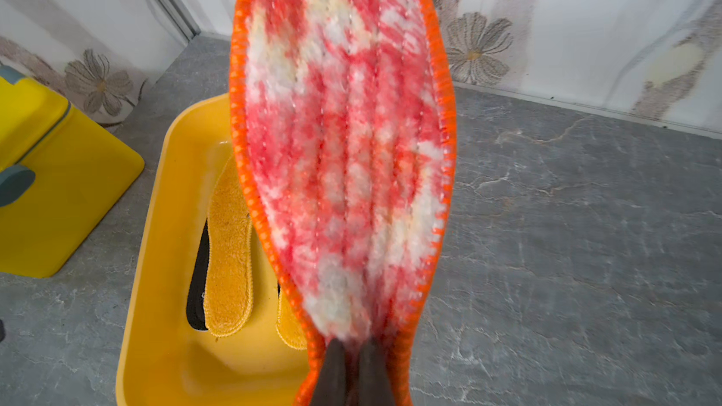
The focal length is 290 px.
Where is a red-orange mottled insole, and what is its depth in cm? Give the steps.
Position in the image: (344, 142)
Edge pixels: (248, 200), (451, 186)
Apparent size = sqrt((451 - 248)**2 + (200 - 186)**2) = 203 px
Actual size ~ 6.4 cm
Distance from the camera = focal length * actual size / apparent size = 290 * 6.4 / 203 = 9.1 cm
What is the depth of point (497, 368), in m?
0.269
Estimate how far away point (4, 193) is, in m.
0.320
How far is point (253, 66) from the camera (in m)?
0.093
